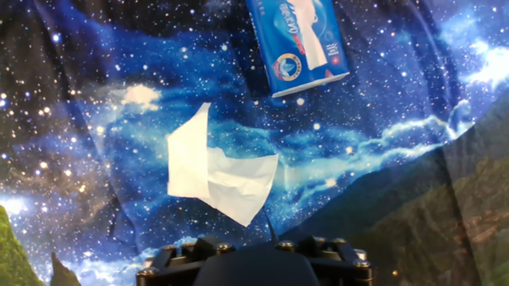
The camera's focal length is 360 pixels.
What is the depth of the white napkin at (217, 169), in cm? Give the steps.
True size ≈ 15.1 cm
Edge pixels: (170, 134), (263, 204)
Size in pixels = √((263 - 170)² + (204 - 134)²) = 116 px
Distance from the camera = focal length × true size / size in pixels = 360 × 15.1 / 116 = 46.9 cm
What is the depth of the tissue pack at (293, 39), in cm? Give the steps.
True size ≈ 9.2 cm
Edge pixels: (260, 49), (337, 27)
Size in pixels = √((337 - 260)² + (49 - 27)²) = 80 px
Distance from the camera = focal length × true size / size in pixels = 360 × 9.2 / 80 = 41.4 cm
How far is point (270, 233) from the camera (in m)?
0.474
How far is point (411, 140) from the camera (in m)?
0.476
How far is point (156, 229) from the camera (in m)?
0.466
